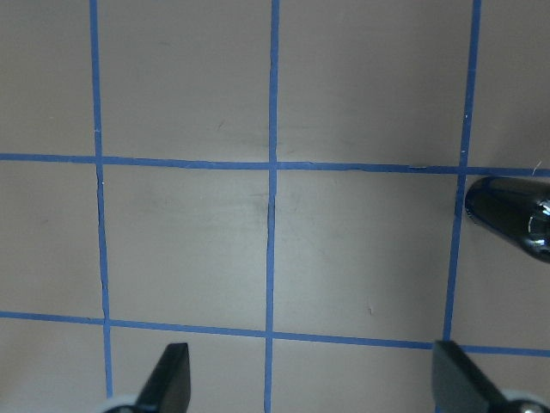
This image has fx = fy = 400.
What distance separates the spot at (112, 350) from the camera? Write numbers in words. Fifty-nine centimetres.
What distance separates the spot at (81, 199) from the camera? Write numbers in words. Fifty-six centimetres.
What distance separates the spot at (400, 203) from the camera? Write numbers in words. Fifty-two centimetres.
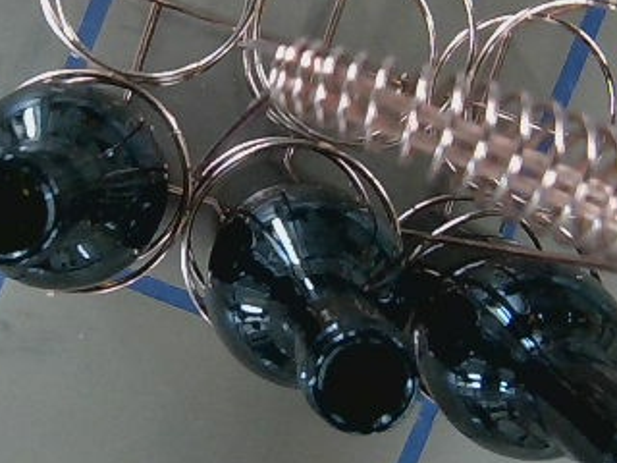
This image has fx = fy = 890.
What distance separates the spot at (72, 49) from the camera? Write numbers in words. Forty-three centimetres.
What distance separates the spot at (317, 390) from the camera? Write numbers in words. Twenty-two centimetres.
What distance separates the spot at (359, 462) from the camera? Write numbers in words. Forty-nine centimetres.
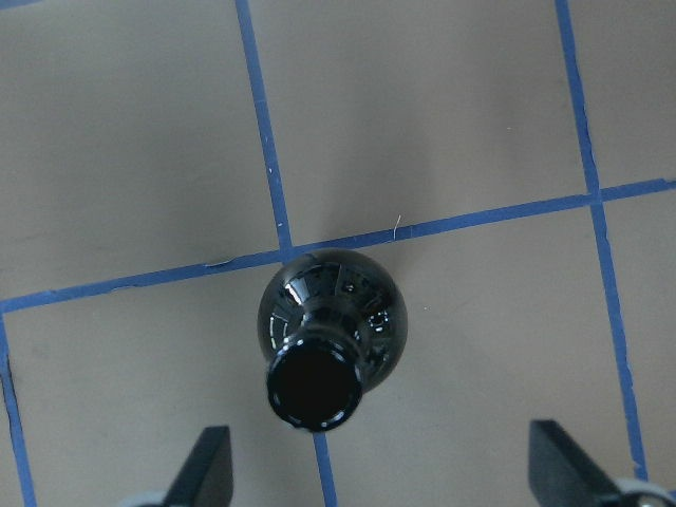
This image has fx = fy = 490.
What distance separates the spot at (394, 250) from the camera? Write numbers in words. Thirty-eight centimetres.
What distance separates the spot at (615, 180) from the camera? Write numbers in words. Thirty-seven centimetres.
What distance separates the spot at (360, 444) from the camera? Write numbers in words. Thirty-eight centimetres.
